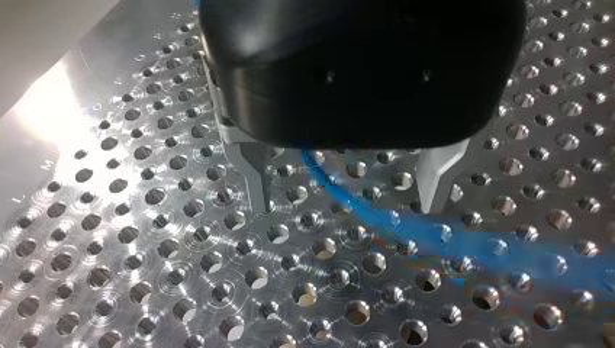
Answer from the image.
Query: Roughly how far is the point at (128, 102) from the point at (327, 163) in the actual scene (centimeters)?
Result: approximately 11.6 cm
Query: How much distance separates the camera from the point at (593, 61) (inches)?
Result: approximately 8.4 in
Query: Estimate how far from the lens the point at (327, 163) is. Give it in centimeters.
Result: approximately 19.6 cm
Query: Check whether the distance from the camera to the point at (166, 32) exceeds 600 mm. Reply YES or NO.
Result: NO
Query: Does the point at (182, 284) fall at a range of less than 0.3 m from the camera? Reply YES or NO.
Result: YES
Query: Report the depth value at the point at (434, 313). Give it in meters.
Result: approximately 0.154 m
